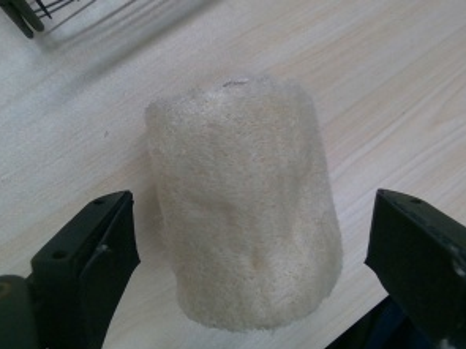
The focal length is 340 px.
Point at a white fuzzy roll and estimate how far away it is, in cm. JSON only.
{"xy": [253, 234], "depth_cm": 10.3}
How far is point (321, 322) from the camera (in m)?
0.19
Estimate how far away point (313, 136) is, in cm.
11.1
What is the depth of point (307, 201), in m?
0.11
